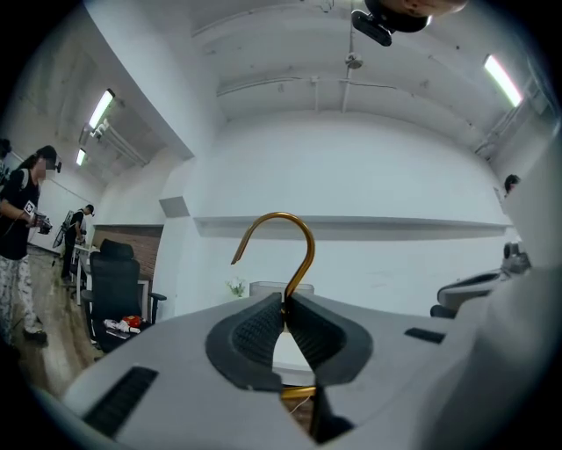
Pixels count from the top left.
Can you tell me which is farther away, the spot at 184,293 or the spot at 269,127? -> the spot at 269,127
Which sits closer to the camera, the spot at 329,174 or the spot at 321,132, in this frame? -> the spot at 329,174
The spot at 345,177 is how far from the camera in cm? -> 103.8 cm
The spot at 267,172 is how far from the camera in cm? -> 118.2 cm
